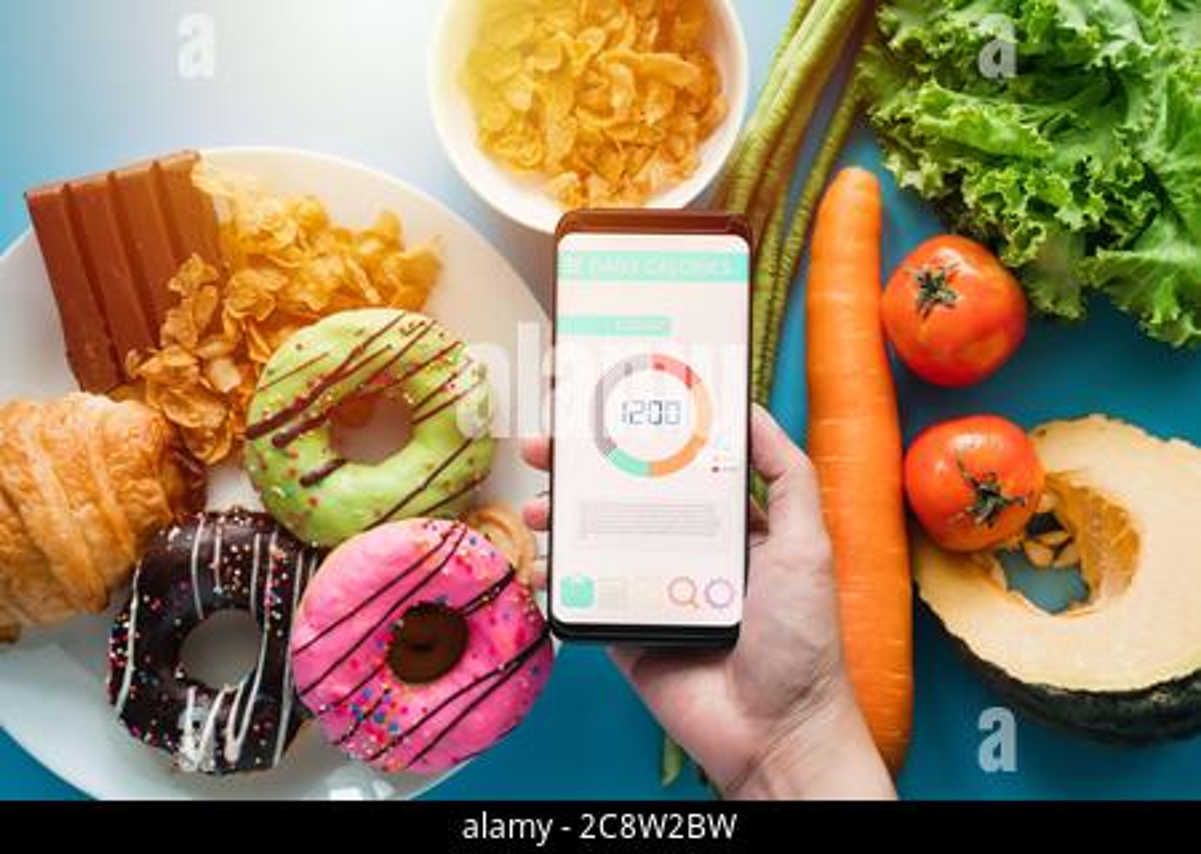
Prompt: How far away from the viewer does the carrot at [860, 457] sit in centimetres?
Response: 77.1 centimetres.

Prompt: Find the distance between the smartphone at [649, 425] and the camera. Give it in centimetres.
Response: 67.7 centimetres.

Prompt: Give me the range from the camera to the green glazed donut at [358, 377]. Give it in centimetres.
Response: 73.9 centimetres.

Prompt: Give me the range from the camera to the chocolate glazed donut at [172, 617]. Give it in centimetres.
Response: 74.6 centimetres.

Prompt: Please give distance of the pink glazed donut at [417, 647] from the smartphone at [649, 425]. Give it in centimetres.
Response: 14.0 centimetres.

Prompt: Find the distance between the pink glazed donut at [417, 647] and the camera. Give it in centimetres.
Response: 75.2 centimetres.

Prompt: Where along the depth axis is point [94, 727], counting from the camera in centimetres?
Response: 76.2 centimetres.

